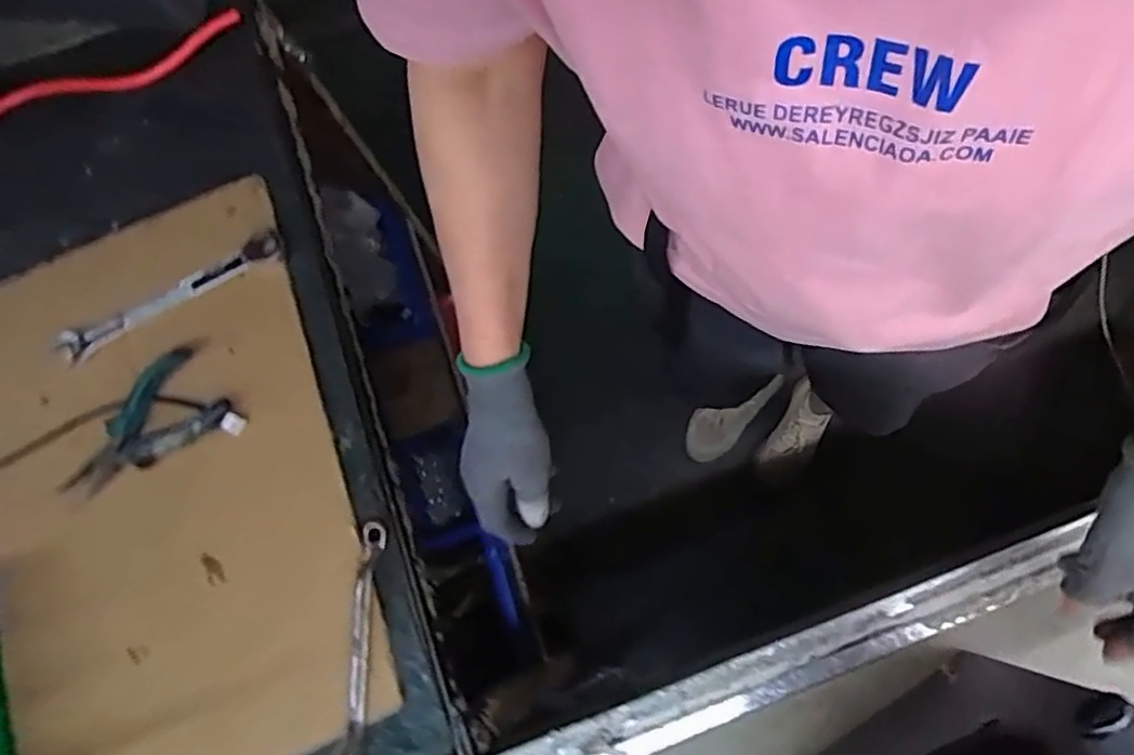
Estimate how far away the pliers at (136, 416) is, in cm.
56.1
